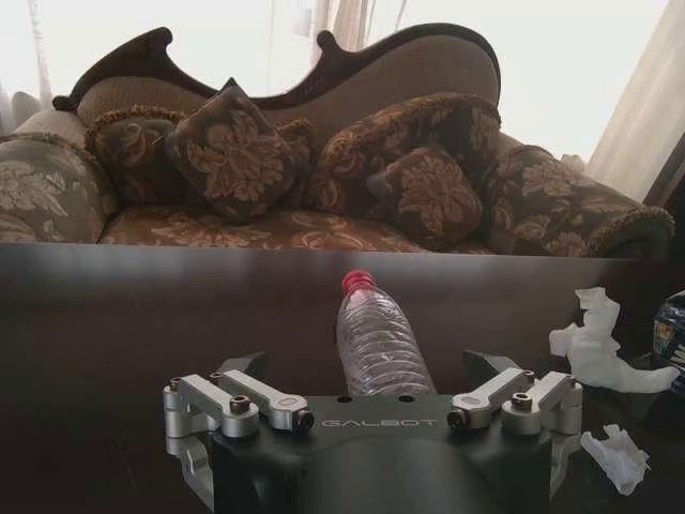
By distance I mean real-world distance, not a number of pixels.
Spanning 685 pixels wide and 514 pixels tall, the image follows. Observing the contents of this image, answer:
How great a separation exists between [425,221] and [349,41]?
1152 mm

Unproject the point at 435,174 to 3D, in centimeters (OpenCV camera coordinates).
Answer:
(30.6, -30.1, 143.2)

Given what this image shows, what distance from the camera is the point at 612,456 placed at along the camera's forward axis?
0.306m

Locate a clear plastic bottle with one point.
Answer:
(377,345)

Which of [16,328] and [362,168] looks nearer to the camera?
[16,328]

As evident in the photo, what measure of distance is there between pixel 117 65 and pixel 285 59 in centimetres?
88.2

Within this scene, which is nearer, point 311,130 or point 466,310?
point 466,310

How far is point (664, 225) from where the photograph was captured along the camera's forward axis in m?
1.211

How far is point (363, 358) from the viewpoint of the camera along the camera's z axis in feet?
0.966

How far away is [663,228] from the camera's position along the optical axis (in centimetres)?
121.5

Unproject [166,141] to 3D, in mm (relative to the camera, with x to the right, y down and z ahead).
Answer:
(-526, -356, 1235)

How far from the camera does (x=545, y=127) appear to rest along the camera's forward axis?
266.0cm

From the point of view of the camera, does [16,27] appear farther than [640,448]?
Yes

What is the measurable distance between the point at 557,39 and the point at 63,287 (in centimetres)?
275.0

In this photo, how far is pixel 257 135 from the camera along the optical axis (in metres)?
1.294

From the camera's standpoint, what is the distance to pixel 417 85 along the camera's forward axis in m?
1.591

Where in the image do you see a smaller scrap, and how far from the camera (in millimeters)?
(618, 459), 302 millimeters

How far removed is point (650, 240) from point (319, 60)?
122.9 cm

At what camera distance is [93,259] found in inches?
16.94

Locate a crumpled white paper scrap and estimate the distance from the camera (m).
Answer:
[598,345], 0.397 m
